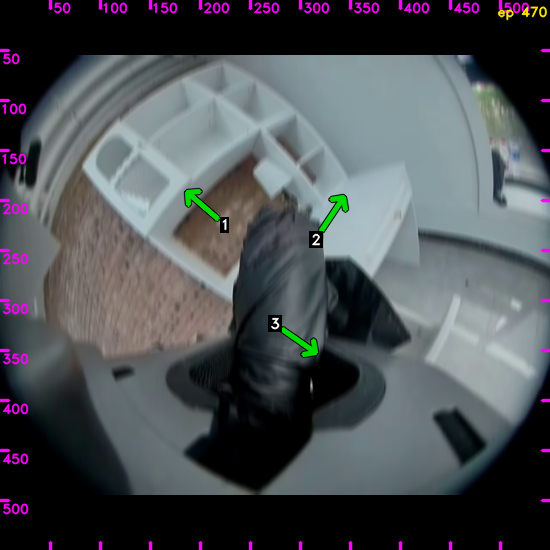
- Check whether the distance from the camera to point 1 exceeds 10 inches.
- Yes.
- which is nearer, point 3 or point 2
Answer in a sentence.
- Checking point 3 against point 2, the one with less depth is point 3.
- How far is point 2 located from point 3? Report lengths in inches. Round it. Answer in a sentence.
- A straight line from point 2 to point 3 would be 28 inches long.
